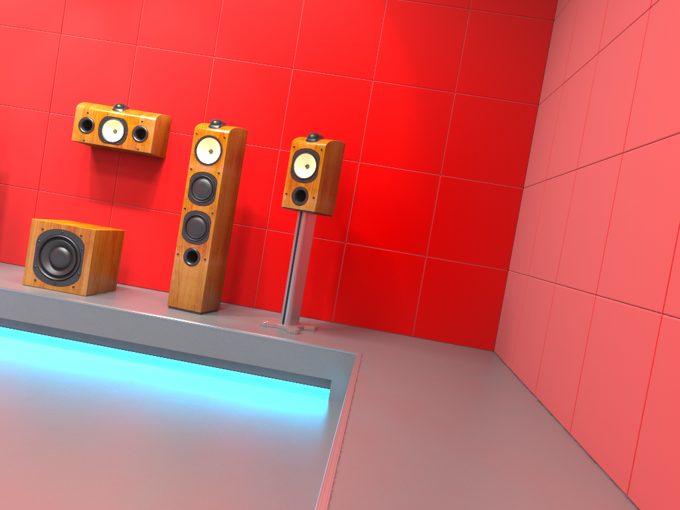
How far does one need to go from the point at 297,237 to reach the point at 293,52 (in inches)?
48.8

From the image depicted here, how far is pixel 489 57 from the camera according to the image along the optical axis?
11.5 ft

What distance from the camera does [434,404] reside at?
2177 millimetres

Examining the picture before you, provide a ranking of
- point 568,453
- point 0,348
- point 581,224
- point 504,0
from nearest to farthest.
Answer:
point 568,453
point 581,224
point 0,348
point 504,0

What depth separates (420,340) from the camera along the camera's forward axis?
353 cm

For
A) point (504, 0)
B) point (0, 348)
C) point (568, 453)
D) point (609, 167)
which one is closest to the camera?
point (568, 453)

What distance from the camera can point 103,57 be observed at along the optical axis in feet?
12.2

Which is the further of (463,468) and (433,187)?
(433,187)

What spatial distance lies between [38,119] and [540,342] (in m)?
3.29

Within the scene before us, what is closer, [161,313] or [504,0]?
[161,313]

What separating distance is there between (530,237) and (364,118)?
123 cm

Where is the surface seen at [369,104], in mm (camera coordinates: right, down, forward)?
(180, -916, 3586)

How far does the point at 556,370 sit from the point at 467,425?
582mm

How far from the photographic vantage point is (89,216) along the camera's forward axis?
3.75 m

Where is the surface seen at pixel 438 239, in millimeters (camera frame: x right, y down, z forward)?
(599, -95, 3576)

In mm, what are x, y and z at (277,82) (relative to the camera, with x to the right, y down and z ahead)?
(-382, -1065, 3626)

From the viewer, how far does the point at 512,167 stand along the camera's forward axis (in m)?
3.53

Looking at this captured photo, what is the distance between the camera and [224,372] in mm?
3031

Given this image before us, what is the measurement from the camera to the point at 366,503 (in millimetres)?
1287

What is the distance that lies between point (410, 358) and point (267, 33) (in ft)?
7.06

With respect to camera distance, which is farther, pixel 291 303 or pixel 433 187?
pixel 433 187

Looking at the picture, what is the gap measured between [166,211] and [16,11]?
1.60 m

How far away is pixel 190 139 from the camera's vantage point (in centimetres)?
368
